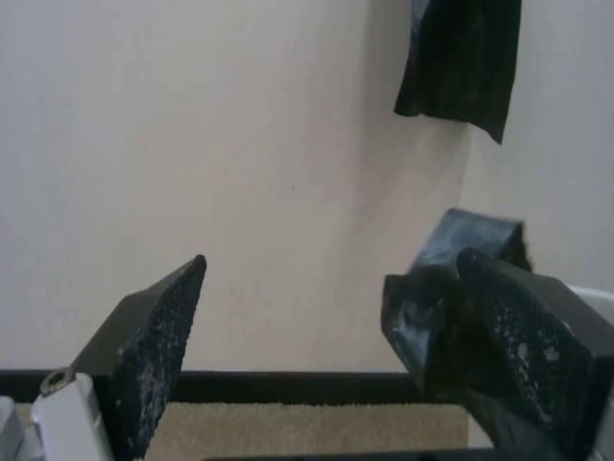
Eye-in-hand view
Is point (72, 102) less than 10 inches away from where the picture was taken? no
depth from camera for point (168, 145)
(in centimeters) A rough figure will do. 46
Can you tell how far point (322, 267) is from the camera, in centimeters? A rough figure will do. 55
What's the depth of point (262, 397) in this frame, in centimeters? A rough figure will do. 62
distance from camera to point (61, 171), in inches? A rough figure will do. 18
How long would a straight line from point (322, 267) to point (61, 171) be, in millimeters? 424
